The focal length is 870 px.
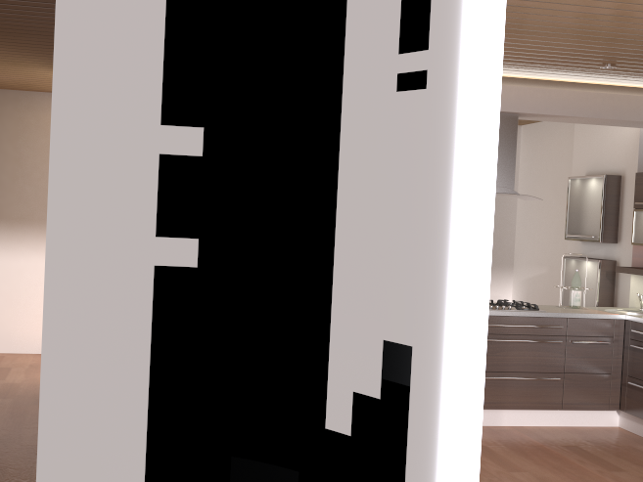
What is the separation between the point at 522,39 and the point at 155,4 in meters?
3.25

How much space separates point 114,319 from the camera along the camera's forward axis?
8.95ft

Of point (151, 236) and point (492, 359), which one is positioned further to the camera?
point (492, 359)

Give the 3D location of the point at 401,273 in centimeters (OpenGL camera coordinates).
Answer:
(27, -11, -296)

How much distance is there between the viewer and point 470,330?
3.05 m

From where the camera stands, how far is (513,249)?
10050 millimetres

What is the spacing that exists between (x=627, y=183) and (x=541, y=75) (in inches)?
64.7

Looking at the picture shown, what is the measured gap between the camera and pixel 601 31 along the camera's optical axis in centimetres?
514

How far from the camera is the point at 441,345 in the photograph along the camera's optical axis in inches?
118

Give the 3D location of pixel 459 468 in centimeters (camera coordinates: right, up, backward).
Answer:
(47, -79, -305)

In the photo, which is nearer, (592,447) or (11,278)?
(592,447)

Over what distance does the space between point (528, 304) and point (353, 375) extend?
433 cm

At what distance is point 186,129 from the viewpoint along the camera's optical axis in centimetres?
276

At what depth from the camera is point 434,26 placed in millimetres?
2954

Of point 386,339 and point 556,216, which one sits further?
point 556,216

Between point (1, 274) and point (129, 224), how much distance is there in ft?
21.4

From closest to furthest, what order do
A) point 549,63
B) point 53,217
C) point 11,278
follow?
point 53,217 < point 549,63 < point 11,278

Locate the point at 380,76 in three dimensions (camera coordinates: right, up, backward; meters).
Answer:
(0.19, 0.55, -2.92)

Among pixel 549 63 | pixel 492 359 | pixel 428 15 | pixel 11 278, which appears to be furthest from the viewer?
pixel 11 278

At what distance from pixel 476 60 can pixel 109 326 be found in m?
1.52

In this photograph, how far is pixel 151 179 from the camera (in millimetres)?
2741

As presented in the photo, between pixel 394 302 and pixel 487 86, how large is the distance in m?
0.81

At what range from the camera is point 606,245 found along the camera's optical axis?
316 inches
